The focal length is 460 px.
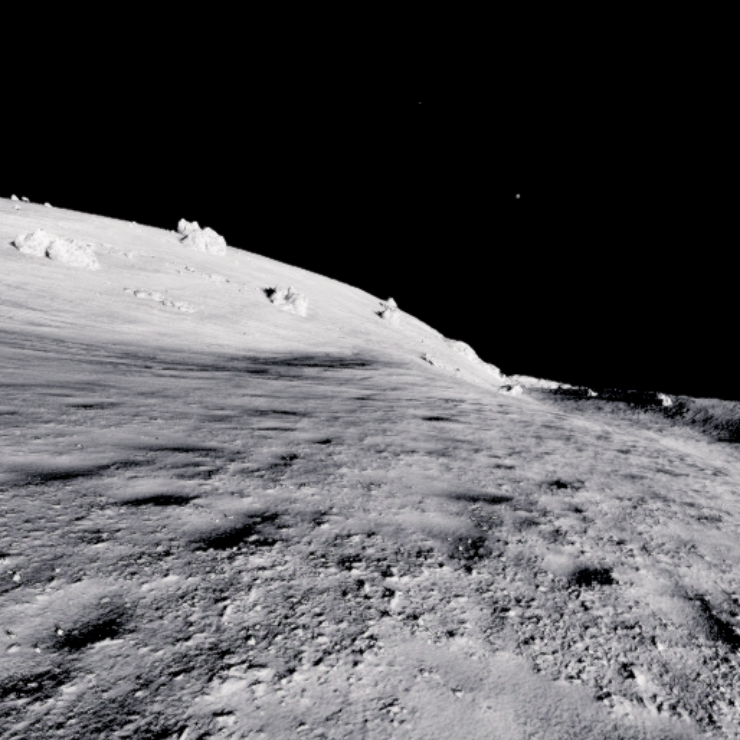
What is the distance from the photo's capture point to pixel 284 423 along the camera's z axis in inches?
357

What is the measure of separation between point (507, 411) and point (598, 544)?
13844mm

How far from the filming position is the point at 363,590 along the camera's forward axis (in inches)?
126

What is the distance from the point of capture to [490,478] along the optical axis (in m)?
7.14

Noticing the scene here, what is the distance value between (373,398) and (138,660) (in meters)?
13.5

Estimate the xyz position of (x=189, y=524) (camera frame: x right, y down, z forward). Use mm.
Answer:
(-1513, 1321, 3946)

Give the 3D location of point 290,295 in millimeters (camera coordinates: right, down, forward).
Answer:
(-10532, -9802, 63819)

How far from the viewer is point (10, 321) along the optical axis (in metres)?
26.6

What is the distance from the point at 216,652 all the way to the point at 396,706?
0.98 metres

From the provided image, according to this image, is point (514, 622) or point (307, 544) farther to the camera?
point (307, 544)

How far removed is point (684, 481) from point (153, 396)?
1249cm

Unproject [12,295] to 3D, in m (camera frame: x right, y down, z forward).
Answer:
(-24.65, -5.00, 34.18)

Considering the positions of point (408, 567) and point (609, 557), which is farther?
point (609, 557)

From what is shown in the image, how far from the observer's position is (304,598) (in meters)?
3.03

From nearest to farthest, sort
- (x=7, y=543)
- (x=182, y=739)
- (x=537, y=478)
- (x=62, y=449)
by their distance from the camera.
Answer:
(x=182, y=739), (x=7, y=543), (x=62, y=449), (x=537, y=478)

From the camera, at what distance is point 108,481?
475 centimetres

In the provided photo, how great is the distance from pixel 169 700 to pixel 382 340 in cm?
6352

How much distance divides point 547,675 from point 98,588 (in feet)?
9.06

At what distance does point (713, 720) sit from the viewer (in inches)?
94.7

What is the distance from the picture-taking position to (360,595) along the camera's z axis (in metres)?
3.15

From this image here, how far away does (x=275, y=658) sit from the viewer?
95.2 inches

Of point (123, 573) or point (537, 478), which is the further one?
point (537, 478)

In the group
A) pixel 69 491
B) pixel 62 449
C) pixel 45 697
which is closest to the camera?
pixel 45 697
